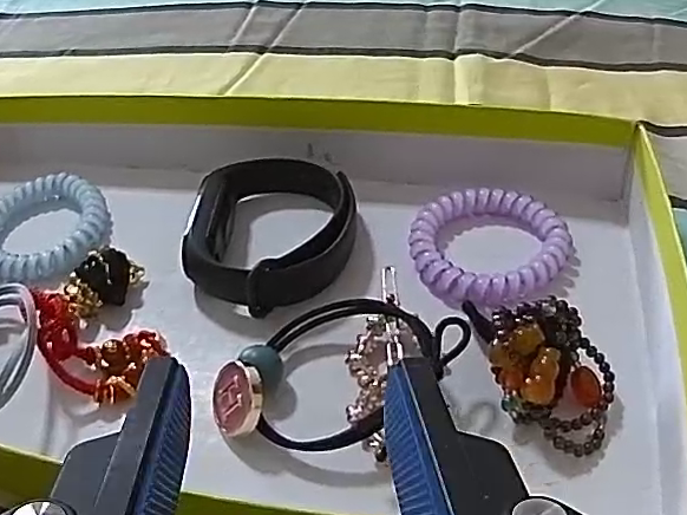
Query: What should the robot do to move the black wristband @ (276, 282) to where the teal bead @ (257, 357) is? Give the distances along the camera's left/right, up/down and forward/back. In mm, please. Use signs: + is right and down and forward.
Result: -5, 18, -19
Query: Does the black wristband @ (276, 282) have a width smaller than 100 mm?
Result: yep
